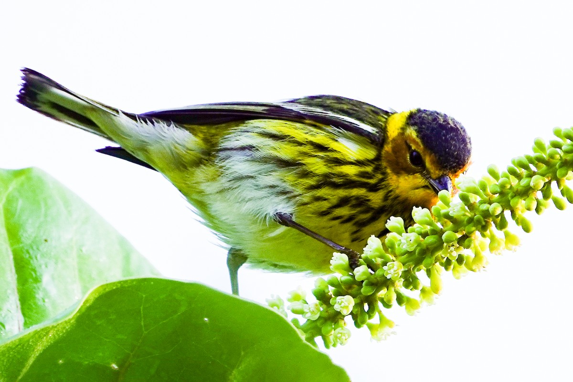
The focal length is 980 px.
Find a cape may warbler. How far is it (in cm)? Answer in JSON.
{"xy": [279, 168], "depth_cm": 25.3}
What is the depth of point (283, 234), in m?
0.244
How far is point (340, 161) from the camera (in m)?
0.251
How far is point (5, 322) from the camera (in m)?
0.153
